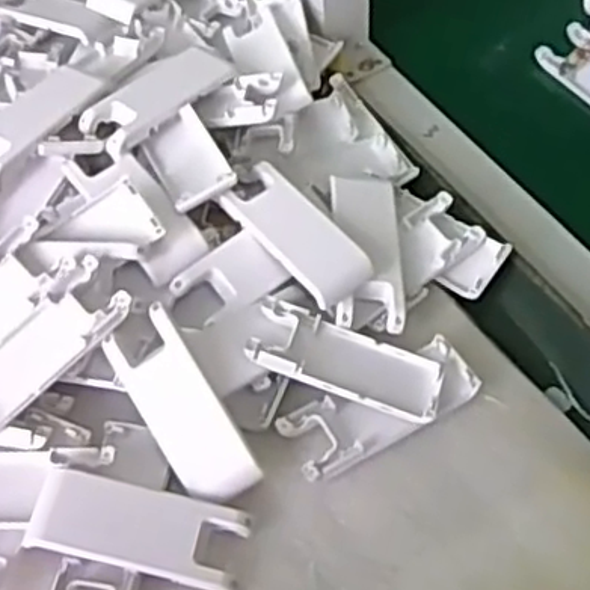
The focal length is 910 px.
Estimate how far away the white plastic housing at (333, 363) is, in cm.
48.5
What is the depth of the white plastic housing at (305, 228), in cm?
51.6
